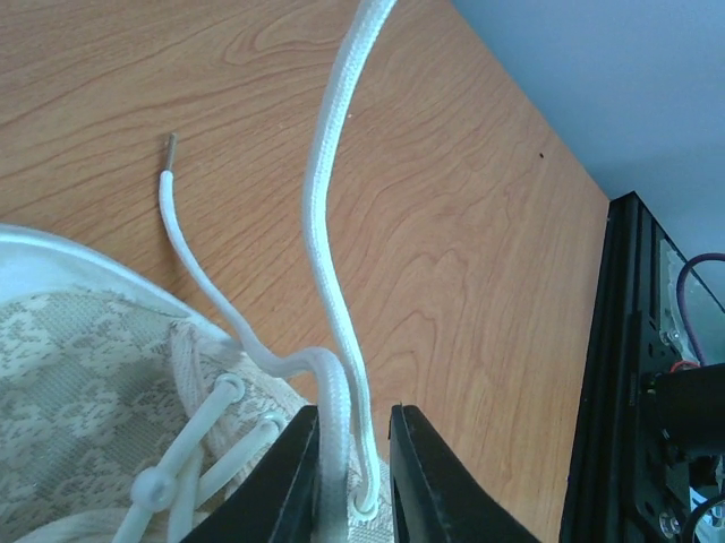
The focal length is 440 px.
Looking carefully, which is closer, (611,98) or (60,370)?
(60,370)

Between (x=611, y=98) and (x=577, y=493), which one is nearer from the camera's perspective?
(x=577, y=493)

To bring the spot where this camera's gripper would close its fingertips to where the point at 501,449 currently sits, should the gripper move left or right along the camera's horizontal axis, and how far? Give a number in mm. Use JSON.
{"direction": "right", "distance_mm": 80}

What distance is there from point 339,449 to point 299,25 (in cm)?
29.0

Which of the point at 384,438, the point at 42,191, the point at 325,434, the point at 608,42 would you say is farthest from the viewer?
the point at 608,42

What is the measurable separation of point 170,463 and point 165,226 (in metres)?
0.106

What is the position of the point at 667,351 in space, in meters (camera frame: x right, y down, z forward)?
(0.289, 0.072, 0.409)

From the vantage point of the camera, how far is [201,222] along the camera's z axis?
19.4 cm

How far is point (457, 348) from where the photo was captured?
259mm

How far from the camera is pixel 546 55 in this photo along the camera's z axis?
508 mm

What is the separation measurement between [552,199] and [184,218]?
1.139 ft

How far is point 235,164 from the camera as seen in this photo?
21.7 cm

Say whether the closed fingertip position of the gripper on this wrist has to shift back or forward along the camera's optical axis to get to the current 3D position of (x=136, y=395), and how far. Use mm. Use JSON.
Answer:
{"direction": "forward", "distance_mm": 27}

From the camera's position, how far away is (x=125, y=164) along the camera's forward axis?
0.603ft

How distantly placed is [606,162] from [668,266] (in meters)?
0.147

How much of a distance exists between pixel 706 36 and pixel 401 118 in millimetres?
360

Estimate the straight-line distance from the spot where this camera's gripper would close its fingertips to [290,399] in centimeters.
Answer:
4.2

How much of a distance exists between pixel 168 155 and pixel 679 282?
563mm

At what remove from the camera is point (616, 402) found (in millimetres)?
332

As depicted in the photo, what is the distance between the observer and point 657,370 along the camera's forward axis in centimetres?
37.7

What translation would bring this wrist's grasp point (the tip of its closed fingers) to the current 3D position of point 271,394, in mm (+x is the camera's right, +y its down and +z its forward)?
(-26, 0, 33)

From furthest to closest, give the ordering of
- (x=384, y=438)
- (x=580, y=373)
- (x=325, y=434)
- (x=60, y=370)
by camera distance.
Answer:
(x=580, y=373), (x=384, y=438), (x=60, y=370), (x=325, y=434)

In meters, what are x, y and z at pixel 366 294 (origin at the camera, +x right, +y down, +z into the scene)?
(0.004, 0.011, 0.234)

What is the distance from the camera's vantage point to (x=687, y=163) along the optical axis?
0.511m

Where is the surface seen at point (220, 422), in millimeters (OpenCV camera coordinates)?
(-37, 40, 118)

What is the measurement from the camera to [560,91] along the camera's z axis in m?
0.524

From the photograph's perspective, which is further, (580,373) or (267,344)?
(580,373)
